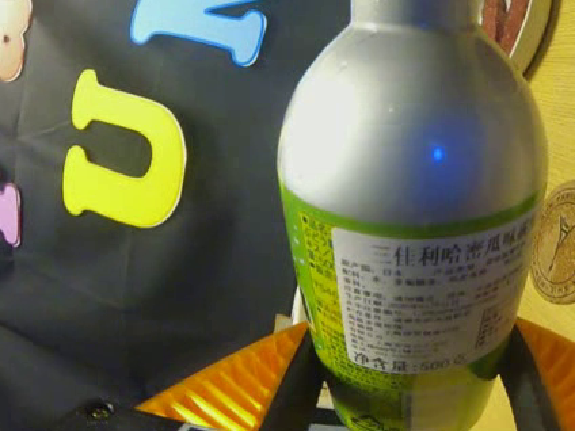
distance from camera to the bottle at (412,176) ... 0.076 m
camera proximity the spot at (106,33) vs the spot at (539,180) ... The spot at (539,180)
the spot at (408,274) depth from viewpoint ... 0.087 m
